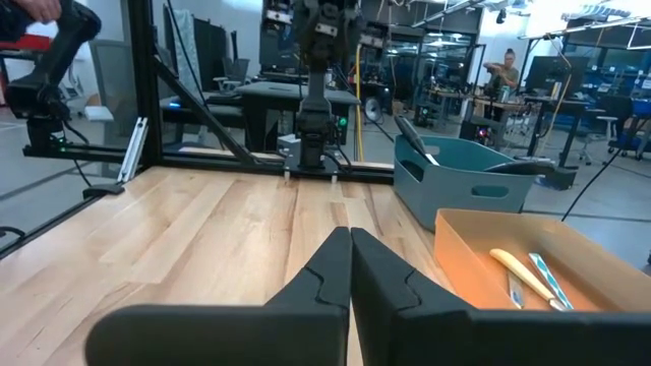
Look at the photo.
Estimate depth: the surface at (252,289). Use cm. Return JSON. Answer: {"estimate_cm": 37.6}
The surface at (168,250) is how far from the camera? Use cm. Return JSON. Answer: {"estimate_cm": 43.1}
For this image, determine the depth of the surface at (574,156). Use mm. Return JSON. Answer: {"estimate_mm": 5156}
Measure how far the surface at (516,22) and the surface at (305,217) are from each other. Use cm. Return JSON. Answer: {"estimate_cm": 617.3}
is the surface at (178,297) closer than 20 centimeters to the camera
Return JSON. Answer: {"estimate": false}
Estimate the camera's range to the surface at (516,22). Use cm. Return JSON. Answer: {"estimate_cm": 519.8}
